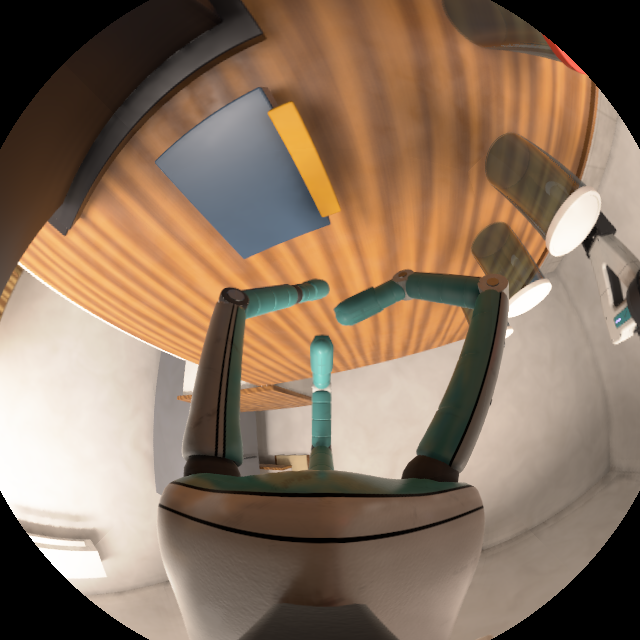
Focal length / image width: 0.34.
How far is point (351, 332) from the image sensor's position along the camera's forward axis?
1.928ft

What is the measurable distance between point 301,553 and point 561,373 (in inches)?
123.74

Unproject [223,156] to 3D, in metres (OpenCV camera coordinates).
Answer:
(-0.072, -0.122, 0.120)

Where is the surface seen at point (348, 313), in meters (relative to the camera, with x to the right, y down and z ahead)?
(0.015, -0.004, 0.118)

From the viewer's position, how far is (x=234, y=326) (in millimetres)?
79

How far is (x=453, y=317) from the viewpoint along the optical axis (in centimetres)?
58.3

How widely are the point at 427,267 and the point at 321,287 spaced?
305mm

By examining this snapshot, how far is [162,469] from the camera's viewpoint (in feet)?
4.166

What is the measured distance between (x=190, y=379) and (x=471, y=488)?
1.679 metres

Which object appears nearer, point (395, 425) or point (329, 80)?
point (329, 80)

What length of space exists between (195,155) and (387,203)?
23.2 cm

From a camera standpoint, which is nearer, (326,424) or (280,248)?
(326,424)

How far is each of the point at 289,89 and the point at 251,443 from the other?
94.74 inches

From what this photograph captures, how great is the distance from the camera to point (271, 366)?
2.542 feet

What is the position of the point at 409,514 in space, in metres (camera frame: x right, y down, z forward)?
(0.013, 0.028, 0.021)

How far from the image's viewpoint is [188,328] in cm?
47.5

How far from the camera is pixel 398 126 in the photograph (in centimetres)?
15.7

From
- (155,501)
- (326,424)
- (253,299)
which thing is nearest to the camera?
(253,299)

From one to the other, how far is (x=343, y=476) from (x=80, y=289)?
0.596 m

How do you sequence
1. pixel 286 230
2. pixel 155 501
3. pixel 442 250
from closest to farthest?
pixel 286 230
pixel 442 250
pixel 155 501

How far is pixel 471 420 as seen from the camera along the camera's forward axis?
0.041 metres

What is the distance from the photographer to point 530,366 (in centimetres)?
158.2

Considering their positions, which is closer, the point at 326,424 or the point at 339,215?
the point at 326,424
